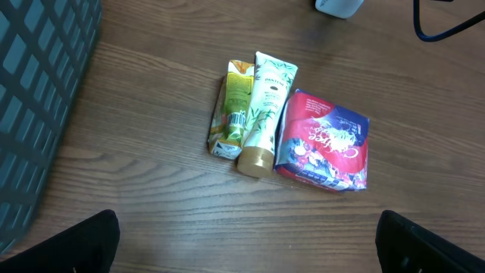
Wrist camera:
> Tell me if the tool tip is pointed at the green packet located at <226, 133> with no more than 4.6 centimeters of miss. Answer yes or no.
no
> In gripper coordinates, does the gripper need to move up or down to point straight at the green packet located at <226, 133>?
down
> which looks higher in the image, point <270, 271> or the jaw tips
the jaw tips
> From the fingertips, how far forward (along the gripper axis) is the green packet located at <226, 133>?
20.9 centimeters
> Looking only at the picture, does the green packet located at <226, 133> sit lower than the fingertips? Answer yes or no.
no
